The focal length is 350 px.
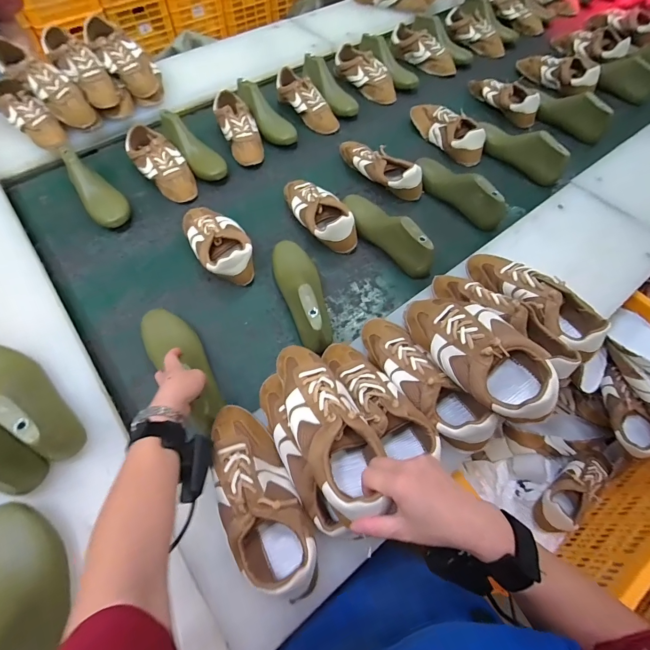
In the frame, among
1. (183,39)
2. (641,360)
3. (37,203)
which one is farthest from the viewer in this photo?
(183,39)

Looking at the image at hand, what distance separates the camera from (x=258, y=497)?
1.354ft

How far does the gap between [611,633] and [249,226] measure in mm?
814

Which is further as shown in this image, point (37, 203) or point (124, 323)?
point (37, 203)

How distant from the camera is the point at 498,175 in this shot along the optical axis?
0.904m

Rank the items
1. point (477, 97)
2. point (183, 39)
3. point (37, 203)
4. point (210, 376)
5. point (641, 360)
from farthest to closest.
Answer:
point (183, 39)
point (477, 97)
point (37, 203)
point (641, 360)
point (210, 376)

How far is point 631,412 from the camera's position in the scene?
2.398 feet

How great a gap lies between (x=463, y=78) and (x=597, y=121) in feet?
1.343

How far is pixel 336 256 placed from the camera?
0.740m

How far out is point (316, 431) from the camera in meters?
0.389

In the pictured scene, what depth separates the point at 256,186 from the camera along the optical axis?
0.854 metres

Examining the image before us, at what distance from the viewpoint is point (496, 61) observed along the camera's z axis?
120.6 cm

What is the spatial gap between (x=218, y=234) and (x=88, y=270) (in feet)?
0.960

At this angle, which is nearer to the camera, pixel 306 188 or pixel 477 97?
pixel 306 188

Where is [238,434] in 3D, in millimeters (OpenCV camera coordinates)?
(-118, 150, 479)

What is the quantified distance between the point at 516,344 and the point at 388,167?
1.922 ft

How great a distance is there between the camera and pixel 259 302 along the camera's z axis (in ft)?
2.250

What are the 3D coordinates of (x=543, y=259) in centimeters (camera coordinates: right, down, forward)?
(52.6, -15.7, 84.6)

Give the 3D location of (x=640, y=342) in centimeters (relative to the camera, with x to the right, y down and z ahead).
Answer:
(66.6, 3.7, 74.1)

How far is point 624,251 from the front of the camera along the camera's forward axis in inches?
28.33

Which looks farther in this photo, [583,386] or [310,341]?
[583,386]

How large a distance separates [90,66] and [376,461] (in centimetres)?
111.3

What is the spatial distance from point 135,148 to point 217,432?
73.6cm
